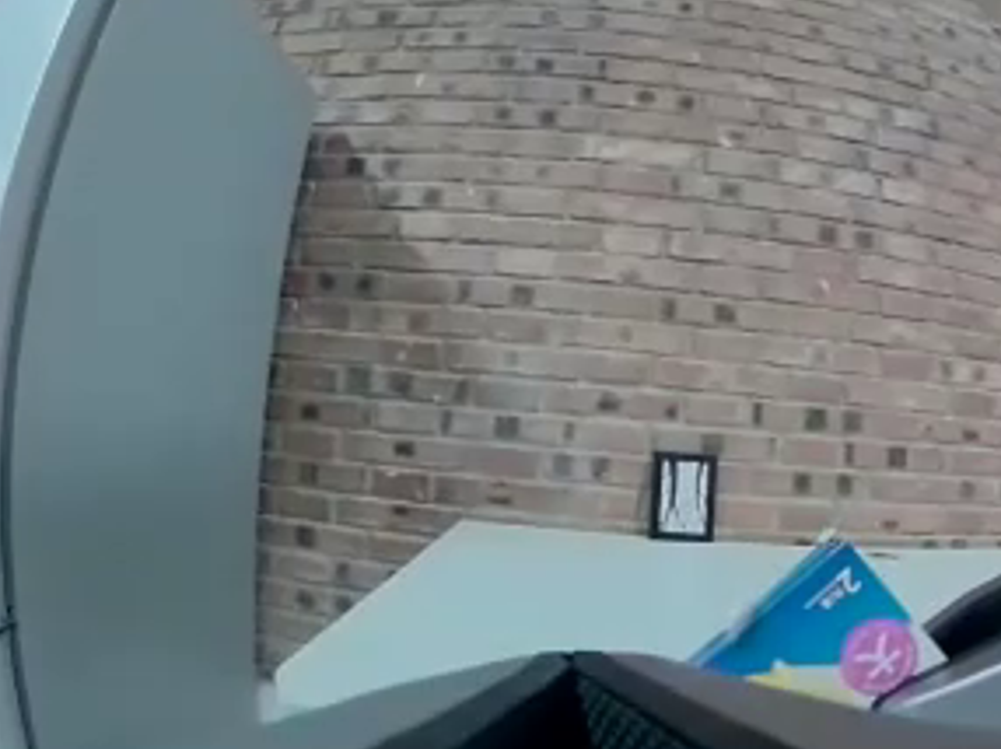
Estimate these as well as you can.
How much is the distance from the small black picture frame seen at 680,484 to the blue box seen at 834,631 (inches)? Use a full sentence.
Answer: As the crow flies, the small black picture frame seen at 680,484 to the blue box seen at 834,631 is 27.8 inches.
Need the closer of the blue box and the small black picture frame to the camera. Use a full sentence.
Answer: In the depth comparison of the blue box and the small black picture frame, the closer one is the blue box.
